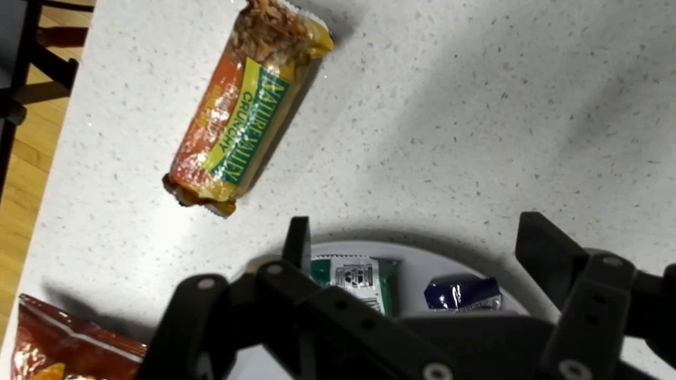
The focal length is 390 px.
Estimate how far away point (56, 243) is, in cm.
27.4
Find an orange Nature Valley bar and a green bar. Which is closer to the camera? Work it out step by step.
Orange Nature Valley bar: at (238, 116), depth ≈ 20.2 cm
Green bar: at (361, 274), depth ≈ 24.7 cm
Comparison: 20.2 < 24.7
Answer: orange Nature Valley bar
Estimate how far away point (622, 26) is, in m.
0.19
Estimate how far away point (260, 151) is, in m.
0.21
